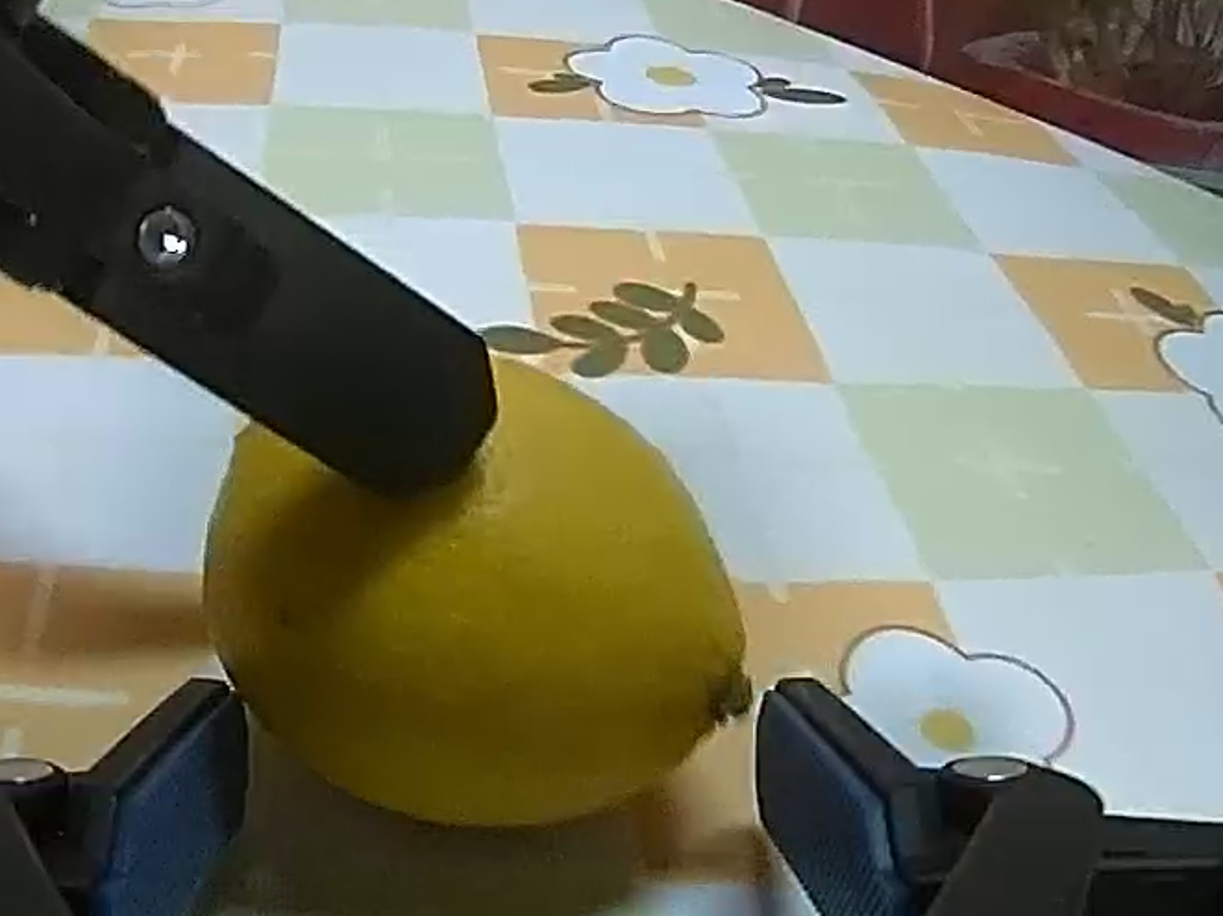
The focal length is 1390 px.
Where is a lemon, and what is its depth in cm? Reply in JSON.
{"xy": [485, 609], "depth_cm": 12.7}
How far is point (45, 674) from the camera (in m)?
0.18
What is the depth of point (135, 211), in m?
0.10
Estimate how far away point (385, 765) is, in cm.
13.4
